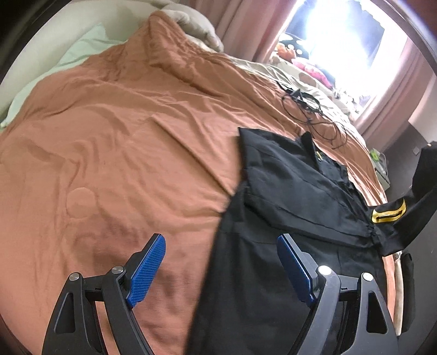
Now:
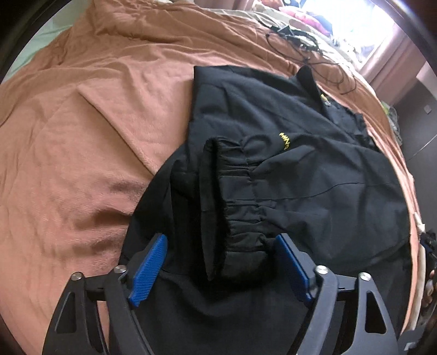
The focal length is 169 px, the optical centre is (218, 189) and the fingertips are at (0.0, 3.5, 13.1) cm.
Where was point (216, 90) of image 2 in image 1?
[255, 151]
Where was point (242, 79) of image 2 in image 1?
[267, 142]
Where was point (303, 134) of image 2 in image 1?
[302, 181]
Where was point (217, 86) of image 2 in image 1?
[254, 147]
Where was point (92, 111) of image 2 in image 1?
[174, 142]
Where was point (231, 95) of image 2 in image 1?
[263, 155]
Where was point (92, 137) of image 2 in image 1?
[183, 163]
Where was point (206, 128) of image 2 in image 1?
[256, 175]
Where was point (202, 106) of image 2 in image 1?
[250, 161]
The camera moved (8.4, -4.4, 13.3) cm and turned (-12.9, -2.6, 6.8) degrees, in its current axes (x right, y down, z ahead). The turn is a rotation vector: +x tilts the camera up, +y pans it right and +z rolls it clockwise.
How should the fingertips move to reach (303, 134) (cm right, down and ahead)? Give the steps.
Same point in image 1: (302, 181)
Lens distortion: too large to triangulate
Depth by eye ≈ 18.7 cm
Right of the camera ≈ 10.7 cm
Down from the camera ≈ -7.0 cm
Offset = (right, down, depth) - fingertips = (10.7, -7.0, 18.7) - (0.0, 3.5, 13.1) = (10.7, -10.5, 5.6) cm
If I closed now, would that point be between the fingertips? no
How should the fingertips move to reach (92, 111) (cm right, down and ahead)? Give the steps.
Same point in image 1: (174, 142)
Lens distortion: too large to triangulate
Depth by eye ≈ 15.9 cm
Right of the camera ≈ -17.0 cm
Down from the camera ≈ -10.5 cm
Offset = (right, down, depth) - fingertips = (-17.0, -10.5, 15.9) - (0.0, 3.5, 13.1) = (-17.0, -14.0, 2.8) cm
If I closed now, would that point be between the fingertips? no
